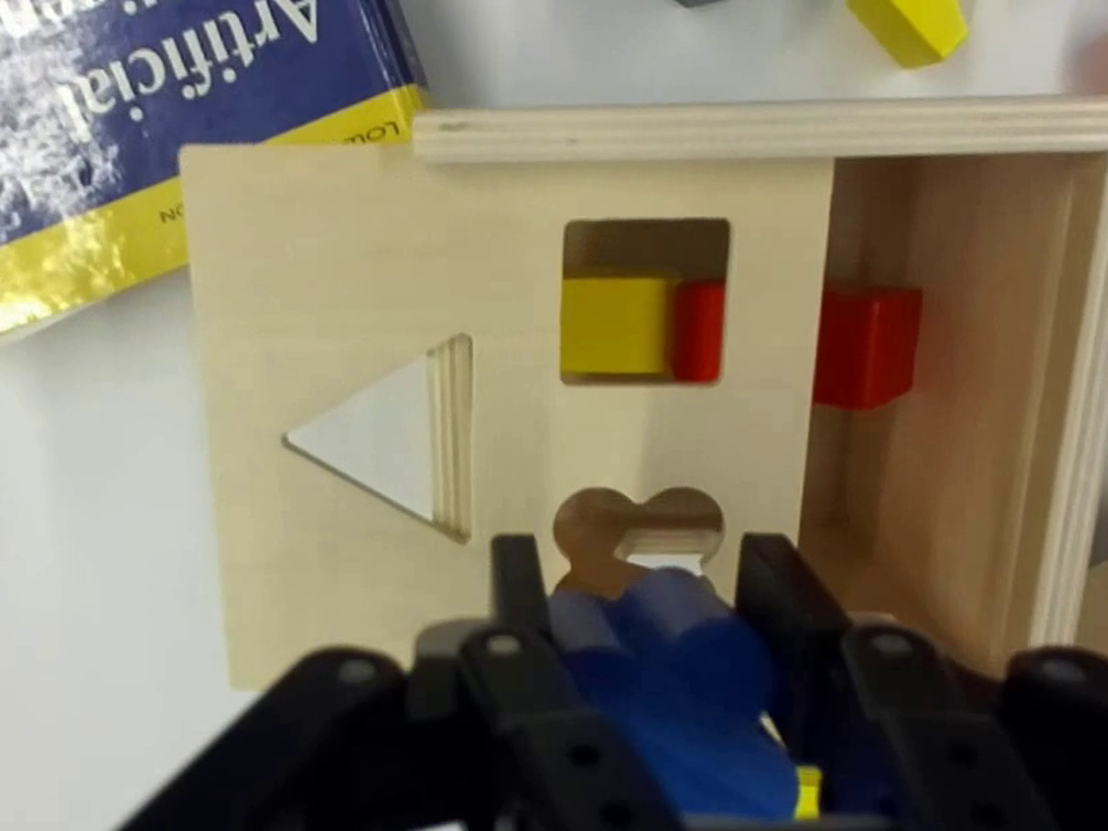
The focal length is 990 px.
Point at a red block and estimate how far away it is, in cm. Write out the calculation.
Position in the image: (870, 315)
Edge pixels: (862, 408), (873, 286)
Size in pixels = √((873 − 862)² + (408 − 286)²) = 122 px
Actual size ≈ 3.3 cm
Distance from the camera = focal length × actual size / size in pixels = 990 × 3.3 / 122 = 26.8 cm
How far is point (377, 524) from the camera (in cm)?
22.9
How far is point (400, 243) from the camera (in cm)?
20.5
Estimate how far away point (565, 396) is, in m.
0.217
